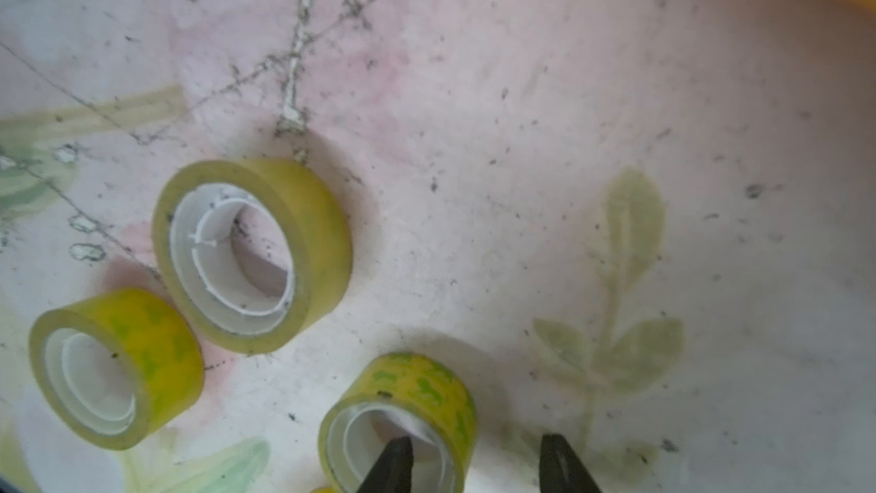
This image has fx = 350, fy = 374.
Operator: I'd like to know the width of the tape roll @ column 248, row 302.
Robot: About 4.8cm.
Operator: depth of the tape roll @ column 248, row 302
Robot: About 9.7cm.
